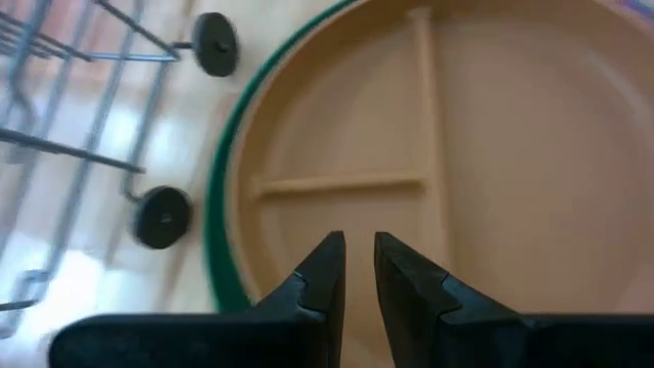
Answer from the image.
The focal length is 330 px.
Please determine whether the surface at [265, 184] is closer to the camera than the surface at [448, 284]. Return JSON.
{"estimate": false}
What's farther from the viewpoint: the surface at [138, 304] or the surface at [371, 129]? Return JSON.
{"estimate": "surface at [138, 304]"}
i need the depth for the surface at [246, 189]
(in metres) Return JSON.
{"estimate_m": 0.157}
